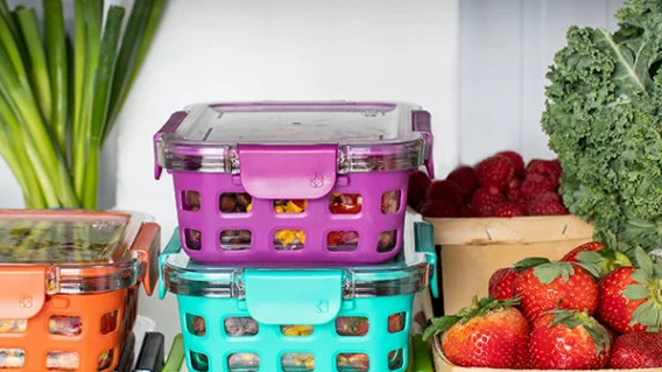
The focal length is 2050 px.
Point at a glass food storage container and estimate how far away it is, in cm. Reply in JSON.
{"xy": [15, 294], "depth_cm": 108.0}
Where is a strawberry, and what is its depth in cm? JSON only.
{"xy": [484, 336], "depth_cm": 109.2}
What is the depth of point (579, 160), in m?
1.168
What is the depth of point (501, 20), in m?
1.328
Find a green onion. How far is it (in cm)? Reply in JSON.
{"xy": [50, 79], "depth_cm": 130.6}
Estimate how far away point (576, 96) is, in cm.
115.4
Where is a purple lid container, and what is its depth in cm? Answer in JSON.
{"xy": [295, 141], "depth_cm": 108.1}
